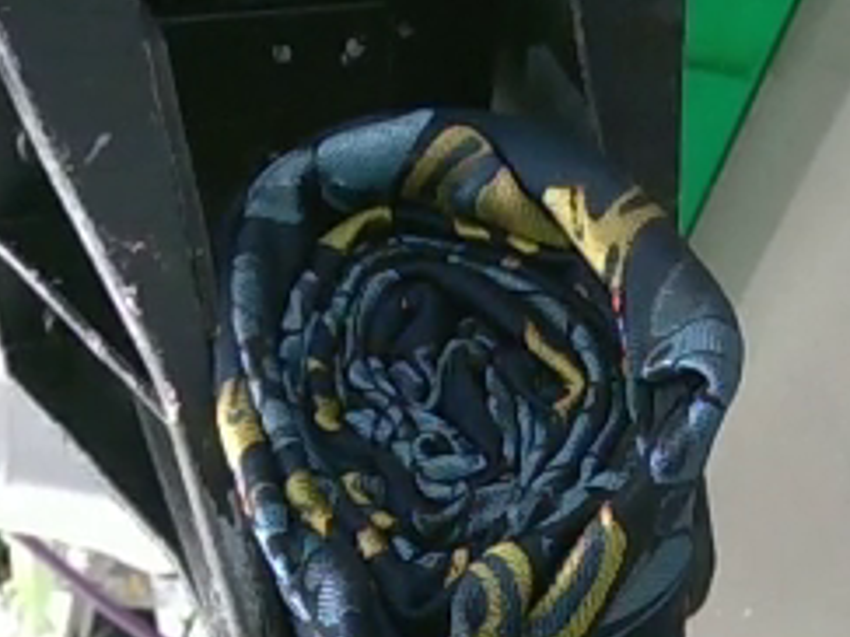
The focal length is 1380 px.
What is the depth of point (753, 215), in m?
0.487
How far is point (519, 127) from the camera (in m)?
0.157
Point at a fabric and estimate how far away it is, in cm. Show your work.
Pixel: (480, 351)
Opposite edges: (294, 612), (702, 476)
Span in the image = sqrt((702 - 294)^2 + (612 - 476)^2) = 430 px
Real span: about 4.2 cm
Depth = focal length * real span / span in the image = 1380 * 4.2 / 430 = 13.5 cm
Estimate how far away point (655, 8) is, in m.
0.172
